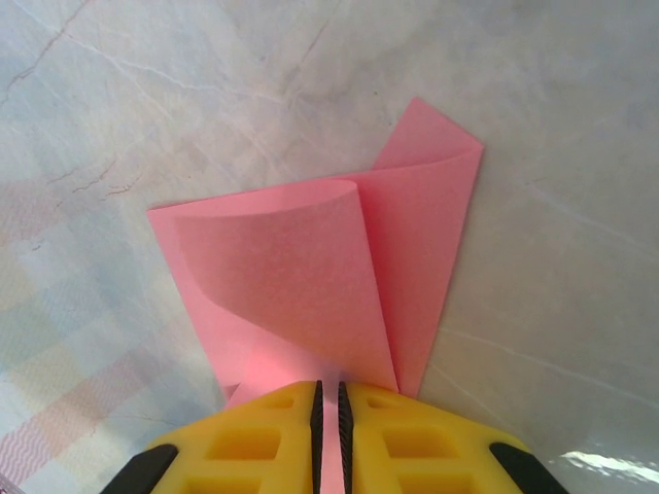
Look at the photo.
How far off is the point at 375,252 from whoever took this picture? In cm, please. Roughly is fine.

7

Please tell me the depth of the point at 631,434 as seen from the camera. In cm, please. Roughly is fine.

6

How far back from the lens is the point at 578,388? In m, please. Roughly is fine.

0.06

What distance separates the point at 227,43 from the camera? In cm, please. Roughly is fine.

7

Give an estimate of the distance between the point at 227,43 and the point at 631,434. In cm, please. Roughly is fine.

9

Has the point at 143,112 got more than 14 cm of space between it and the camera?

no

